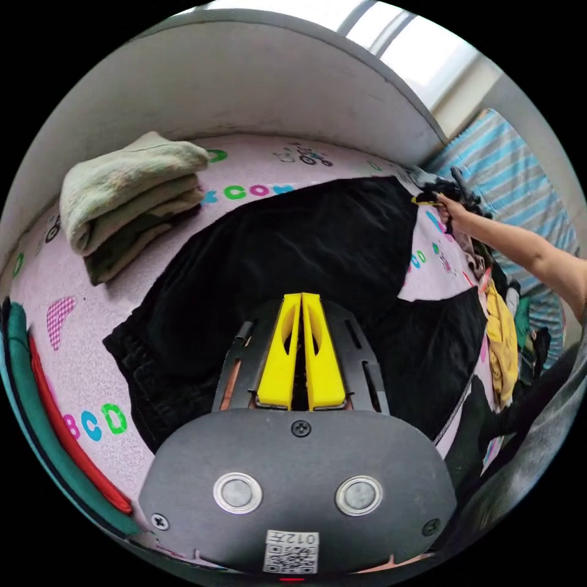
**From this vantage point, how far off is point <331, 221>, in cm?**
30.9 cm

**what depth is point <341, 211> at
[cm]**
33.5 cm

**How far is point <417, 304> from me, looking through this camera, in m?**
0.299 m

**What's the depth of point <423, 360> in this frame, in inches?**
10.0 in

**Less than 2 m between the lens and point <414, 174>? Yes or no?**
yes

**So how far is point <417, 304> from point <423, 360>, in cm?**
11.3 cm

